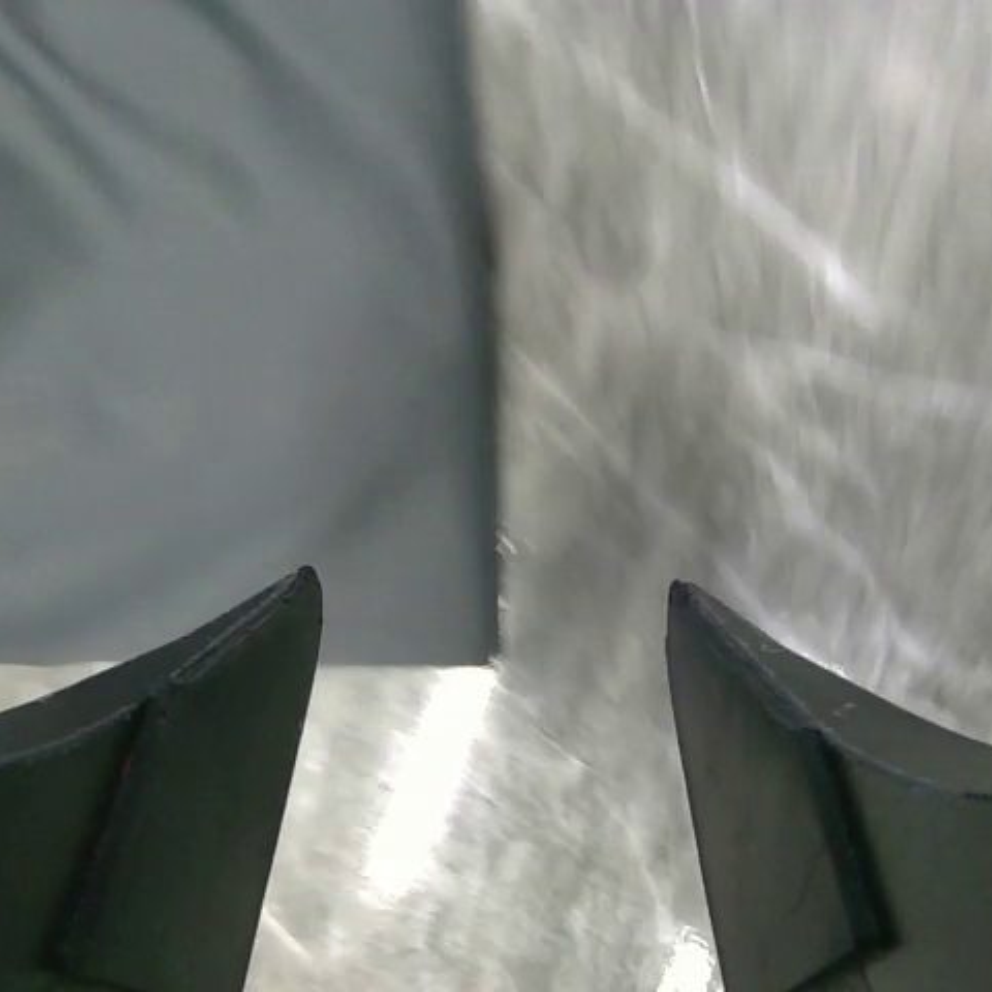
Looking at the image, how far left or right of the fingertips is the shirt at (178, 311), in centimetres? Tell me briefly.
Approximately 10.8 centimeters left.
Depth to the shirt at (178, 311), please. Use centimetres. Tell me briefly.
Depth: 26.2 centimeters.
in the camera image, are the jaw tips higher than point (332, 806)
Yes.
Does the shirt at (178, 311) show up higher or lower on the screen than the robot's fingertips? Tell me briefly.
The shirt at (178, 311) is higher in the photo.
